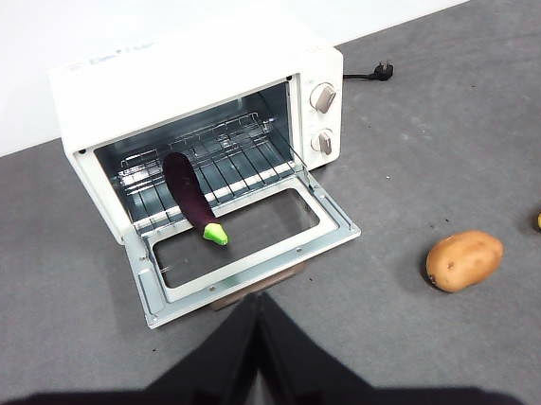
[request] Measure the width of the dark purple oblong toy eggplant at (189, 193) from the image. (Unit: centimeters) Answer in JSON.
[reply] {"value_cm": 3.3}
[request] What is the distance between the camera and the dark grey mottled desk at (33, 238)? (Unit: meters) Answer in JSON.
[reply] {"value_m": 0.682}
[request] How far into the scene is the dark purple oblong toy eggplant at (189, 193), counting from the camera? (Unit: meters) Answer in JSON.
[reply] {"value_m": 0.548}
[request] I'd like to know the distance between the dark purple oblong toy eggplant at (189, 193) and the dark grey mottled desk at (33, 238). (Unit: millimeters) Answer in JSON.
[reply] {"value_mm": 304}
